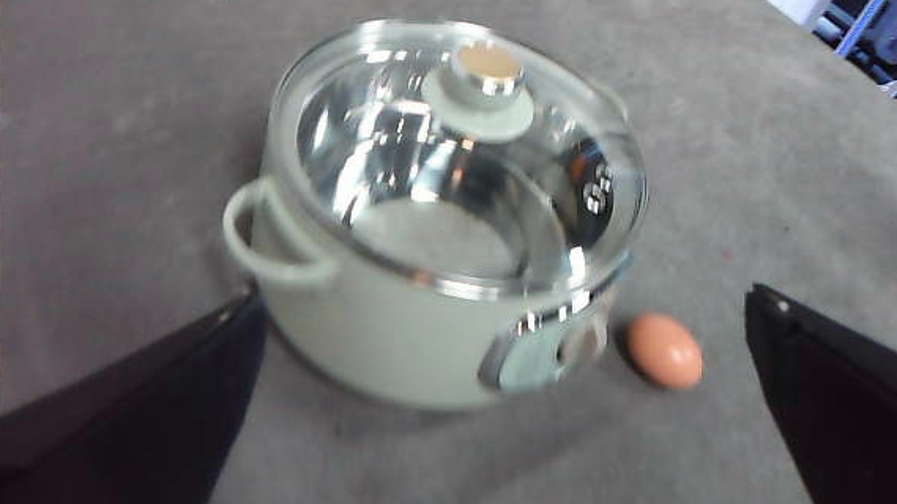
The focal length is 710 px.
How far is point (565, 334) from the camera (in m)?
0.406
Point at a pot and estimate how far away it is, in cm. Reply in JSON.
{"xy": [443, 202], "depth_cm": 58.1}
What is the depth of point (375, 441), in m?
0.436
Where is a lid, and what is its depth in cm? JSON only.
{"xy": [546, 194], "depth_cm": 54.8}
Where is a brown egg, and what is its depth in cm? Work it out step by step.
Position in the image: (664, 348)
Edge pixels: (634, 320), (695, 381)
Size in pixels = √((695 − 634)² + (381 − 320)²) = 86 px
Physical size ≈ 5.9 cm
Depth = focal length × physical size / size in pixels = 710 × 5.9 / 86 = 48.7 cm
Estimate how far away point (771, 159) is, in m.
0.777
